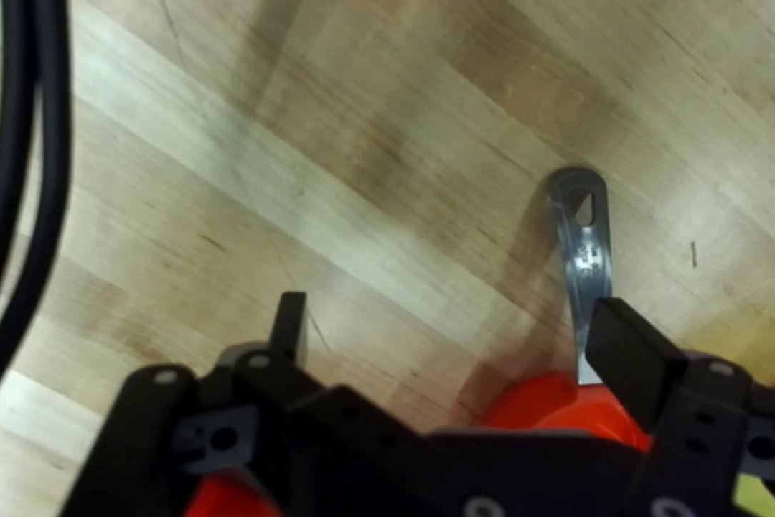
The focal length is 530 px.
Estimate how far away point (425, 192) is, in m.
0.189
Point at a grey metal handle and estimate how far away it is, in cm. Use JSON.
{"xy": [582, 239], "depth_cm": 18.4}
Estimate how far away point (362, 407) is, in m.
0.092
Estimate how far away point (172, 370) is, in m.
0.108
